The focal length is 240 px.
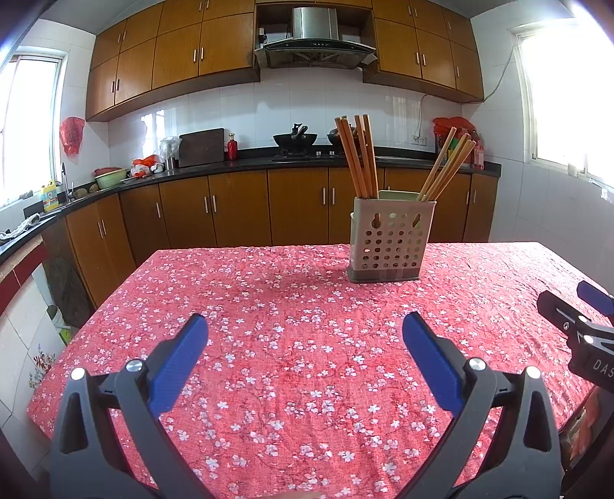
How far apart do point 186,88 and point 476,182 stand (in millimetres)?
2485

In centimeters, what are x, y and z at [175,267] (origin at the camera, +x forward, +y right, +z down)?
(44.2, -27.6, 3.6)

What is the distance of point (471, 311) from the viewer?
0.965ft

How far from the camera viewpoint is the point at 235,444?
0.481 feet

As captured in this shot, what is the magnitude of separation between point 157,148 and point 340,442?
2.374 m

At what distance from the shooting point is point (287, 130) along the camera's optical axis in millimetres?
1790

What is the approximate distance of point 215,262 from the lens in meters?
0.461

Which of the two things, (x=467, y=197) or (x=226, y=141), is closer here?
(x=467, y=197)

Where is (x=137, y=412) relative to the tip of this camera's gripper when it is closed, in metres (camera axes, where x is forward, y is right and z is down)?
(-0.088, -0.049, 0.012)

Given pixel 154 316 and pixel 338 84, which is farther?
pixel 338 84

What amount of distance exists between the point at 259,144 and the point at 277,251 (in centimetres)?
161.8

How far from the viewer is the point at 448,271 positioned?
409 mm

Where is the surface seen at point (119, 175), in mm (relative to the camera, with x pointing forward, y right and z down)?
(1527, -1659, -667)

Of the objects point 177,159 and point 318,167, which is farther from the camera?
point 177,159

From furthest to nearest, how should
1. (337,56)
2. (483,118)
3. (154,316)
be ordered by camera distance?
1. (483,118)
2. (337,56)
3. (154,316)

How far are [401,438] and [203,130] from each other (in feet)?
7.234

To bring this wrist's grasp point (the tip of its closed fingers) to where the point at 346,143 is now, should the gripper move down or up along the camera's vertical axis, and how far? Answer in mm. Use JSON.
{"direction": "up", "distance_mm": 167}

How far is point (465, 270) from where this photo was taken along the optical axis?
41.1 centimetres

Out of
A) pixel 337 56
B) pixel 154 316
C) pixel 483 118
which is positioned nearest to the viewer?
pixel 154 316

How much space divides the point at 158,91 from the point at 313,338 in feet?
6.710

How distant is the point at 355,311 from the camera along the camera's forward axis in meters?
0.322

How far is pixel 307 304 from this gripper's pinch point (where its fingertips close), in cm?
21.4

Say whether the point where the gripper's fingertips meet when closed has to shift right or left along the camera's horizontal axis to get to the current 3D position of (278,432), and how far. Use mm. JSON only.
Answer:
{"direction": "left", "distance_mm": 25}

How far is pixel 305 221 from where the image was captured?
5.049 ft

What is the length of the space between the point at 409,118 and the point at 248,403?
2.341 metres

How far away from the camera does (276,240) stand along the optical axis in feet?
5.182

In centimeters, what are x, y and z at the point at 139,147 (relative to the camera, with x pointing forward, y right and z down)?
(168.4, -159.4, -98.3)
